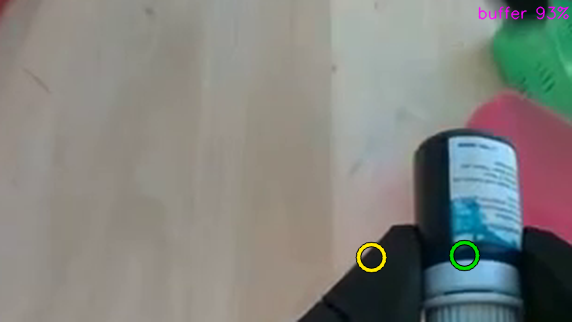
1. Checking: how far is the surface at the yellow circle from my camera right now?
Approx. 3.6 inches.
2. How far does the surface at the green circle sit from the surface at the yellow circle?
Approx. 0.6 inches.
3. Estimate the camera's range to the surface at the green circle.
Approx. 3.5 inches.
